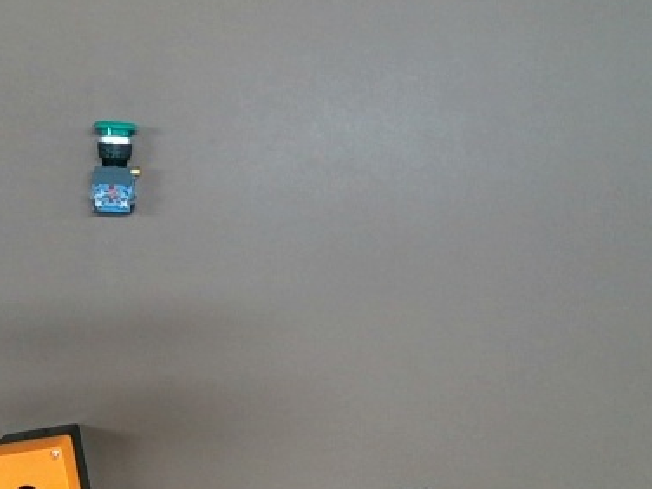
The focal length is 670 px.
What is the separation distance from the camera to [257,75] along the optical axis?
590 millimetres

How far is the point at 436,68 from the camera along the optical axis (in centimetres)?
60.9

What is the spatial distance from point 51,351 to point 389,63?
397mm

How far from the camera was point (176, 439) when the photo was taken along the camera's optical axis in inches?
23.61

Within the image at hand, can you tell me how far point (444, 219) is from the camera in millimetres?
619

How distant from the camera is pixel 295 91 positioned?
1.951ft

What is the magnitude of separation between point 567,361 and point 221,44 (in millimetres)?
425

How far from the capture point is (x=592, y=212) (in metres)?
0.64

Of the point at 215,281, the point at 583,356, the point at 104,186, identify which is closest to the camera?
the point at 104,186

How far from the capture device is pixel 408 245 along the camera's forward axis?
0.62 metres

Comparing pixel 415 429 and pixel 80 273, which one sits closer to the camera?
pixel 80 273

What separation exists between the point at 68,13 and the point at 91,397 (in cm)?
34.3

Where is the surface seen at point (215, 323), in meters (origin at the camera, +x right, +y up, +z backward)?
(-0.100, -0.071, -0.598)

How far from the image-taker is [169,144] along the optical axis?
583 mm

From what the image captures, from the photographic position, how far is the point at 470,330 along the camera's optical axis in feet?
2.06

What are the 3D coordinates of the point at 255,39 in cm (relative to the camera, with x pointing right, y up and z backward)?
(-6.2, 18.0, -58.7)

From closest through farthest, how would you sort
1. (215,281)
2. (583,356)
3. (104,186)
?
1. (104,186)
2. (215,281)
3. (583,356)

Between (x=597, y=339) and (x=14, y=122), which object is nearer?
(x=14, y=122)

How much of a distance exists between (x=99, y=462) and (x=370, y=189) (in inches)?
13.77

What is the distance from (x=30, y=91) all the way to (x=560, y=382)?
0.55 metres

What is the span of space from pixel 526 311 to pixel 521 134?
0.16m

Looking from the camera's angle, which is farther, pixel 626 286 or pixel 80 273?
pixel 626 286

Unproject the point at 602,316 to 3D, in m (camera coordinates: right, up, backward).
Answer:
(0.250, -0.066, -0.643)
